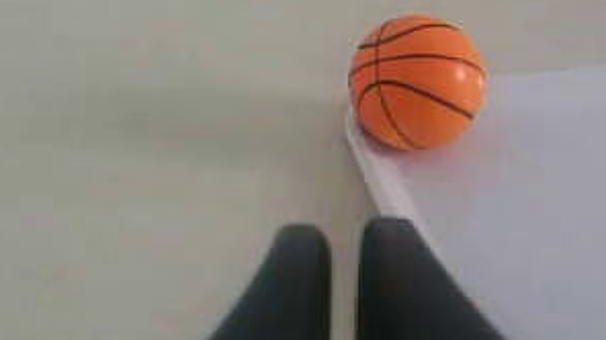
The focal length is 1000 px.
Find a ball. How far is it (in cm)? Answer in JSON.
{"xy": [418, 70], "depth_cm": 41.8}
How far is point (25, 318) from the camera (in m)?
0.361
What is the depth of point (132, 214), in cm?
41.1
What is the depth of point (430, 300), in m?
0.095
